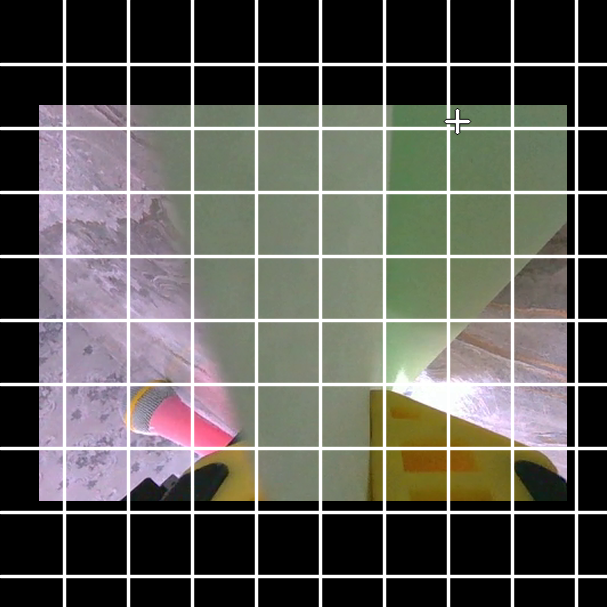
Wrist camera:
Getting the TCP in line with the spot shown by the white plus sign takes 14mm to the right and 59mm up.
